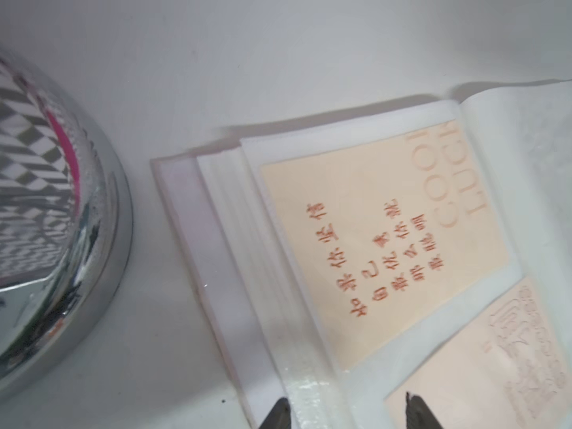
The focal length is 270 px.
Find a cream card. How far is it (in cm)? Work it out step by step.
Position in the image: (386, 214)
Edges: (359, 145), (424, 316)
Size in pixels = √((424 − 359)² + (316 − 145)²) = 183 px
Actual size ≈ 11.8 cm
Depth = focal length × actual size ÷ size in pixels = 270 × 11.8 ÷ 183 = 17.4 cm
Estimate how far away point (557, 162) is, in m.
0.261
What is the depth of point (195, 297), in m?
0.137
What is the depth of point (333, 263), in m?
0.163
